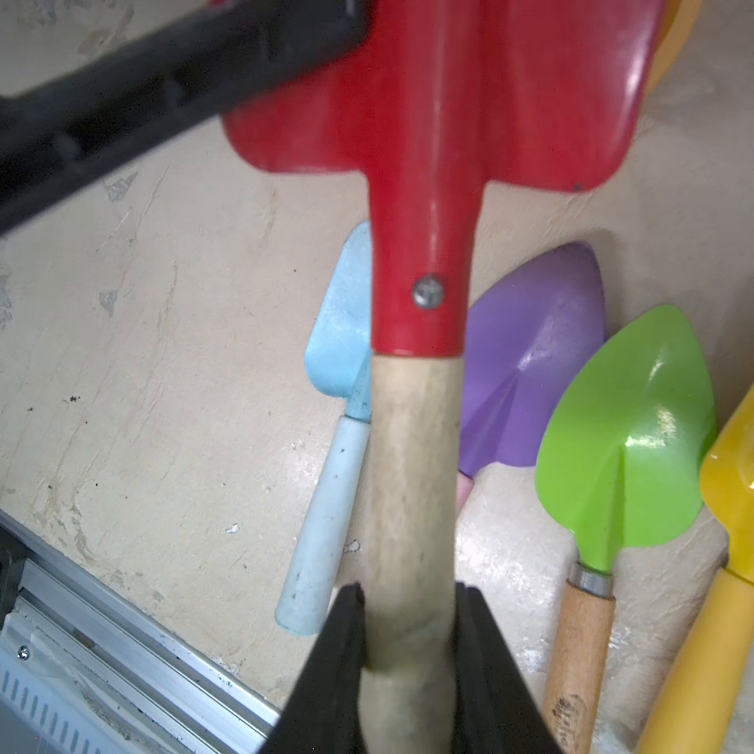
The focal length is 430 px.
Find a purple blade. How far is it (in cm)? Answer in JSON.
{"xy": [535, 323], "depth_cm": 20.2}
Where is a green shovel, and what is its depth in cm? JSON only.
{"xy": [631, 430], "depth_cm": 19.5}
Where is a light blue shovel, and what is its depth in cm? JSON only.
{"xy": [338, 347], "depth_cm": 23.5}
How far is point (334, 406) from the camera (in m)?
0.245
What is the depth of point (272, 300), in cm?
25.6
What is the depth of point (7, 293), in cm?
32.7
